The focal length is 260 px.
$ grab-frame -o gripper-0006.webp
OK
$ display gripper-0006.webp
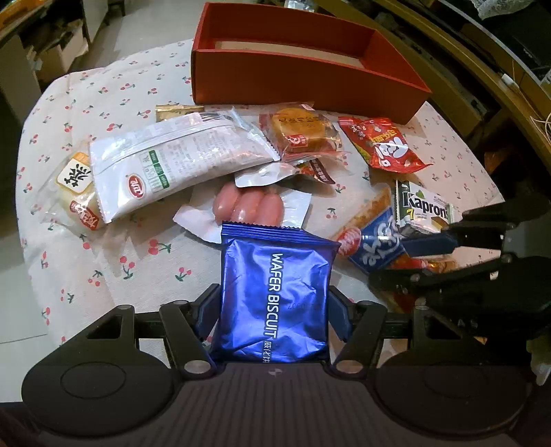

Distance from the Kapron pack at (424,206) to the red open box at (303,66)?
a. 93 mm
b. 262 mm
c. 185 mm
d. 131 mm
c
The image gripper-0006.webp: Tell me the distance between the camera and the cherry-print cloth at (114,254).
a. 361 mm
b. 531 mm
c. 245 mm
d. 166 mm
d
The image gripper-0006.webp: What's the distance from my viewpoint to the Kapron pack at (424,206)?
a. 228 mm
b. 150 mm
a
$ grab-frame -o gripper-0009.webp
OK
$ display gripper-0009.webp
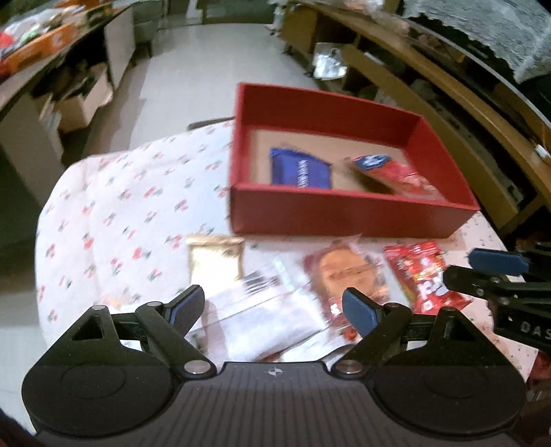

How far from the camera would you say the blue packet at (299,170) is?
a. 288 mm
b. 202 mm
a
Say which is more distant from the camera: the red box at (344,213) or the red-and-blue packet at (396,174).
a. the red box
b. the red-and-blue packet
b
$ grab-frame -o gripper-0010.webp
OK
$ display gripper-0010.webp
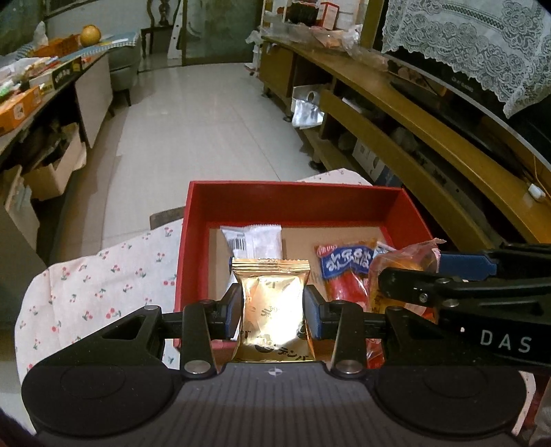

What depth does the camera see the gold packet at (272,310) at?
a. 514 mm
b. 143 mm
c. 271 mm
b
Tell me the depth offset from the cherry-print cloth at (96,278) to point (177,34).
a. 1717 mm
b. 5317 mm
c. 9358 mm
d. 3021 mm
a
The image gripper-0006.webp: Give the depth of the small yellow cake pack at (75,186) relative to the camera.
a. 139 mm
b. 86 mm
a
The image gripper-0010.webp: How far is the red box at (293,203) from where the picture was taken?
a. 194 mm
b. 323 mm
b
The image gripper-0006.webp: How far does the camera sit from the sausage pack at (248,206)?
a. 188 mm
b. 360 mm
a
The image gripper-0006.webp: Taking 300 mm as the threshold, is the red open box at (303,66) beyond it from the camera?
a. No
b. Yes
a
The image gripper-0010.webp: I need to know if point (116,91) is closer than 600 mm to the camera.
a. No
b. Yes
a
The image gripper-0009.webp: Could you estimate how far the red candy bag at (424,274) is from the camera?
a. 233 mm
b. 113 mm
a
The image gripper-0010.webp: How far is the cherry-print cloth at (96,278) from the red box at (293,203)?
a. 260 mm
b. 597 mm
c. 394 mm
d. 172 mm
a
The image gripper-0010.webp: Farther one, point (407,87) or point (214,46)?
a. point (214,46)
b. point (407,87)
a
